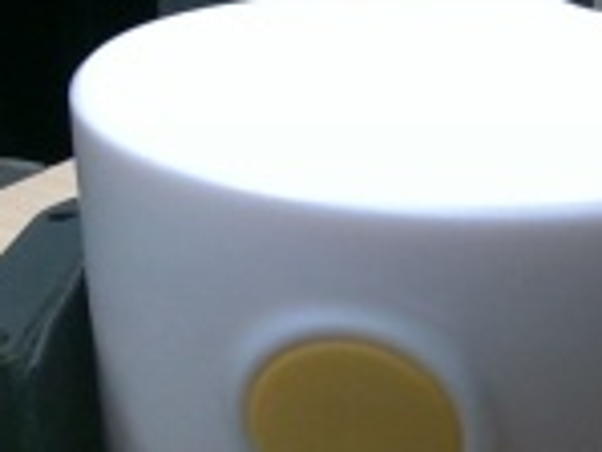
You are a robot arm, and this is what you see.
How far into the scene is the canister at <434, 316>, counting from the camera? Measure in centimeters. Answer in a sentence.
The z-distance from the camera to the canister at <434, 316> is 5.6 centimeters.
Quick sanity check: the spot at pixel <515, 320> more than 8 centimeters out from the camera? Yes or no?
no
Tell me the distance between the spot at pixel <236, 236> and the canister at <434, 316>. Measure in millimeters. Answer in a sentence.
The 3D distance between the spot at pixel <236, 236> and the canister at <434, 316> comes to 14 millimeters.
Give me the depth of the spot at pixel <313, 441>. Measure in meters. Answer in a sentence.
The camera is separated from the spot at pixel <313, 441> by 0.062 meters.
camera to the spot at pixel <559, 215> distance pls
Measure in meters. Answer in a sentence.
The camera sees the spot at pixel <559, 215> at a depth of 0.054 meters.
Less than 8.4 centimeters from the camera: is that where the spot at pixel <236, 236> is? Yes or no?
yes
